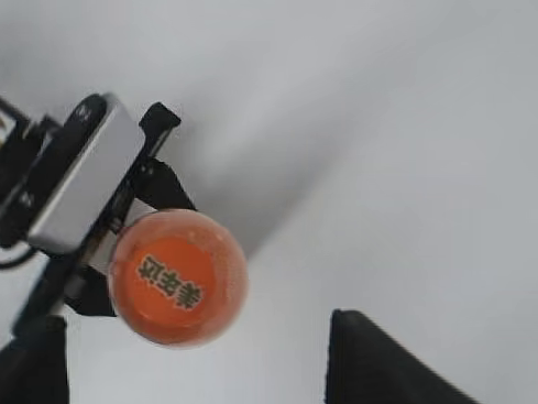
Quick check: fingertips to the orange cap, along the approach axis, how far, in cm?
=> approximately 5.3 centimetres
